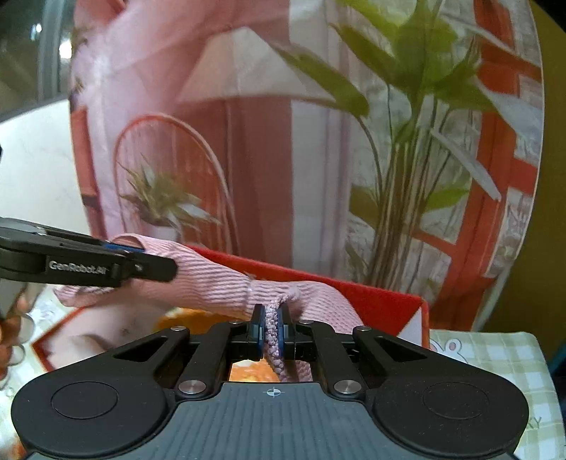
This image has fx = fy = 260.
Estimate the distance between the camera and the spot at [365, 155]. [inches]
14.0 in
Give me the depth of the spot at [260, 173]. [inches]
16.7 in
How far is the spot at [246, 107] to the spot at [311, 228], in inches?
9.0 in
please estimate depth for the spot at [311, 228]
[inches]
17.8 in
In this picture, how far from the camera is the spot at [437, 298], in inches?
15.4 in
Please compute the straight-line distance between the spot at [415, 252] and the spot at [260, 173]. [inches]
11.4 in
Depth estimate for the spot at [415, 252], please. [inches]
15.4 in
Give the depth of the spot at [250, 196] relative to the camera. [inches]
17.8 in
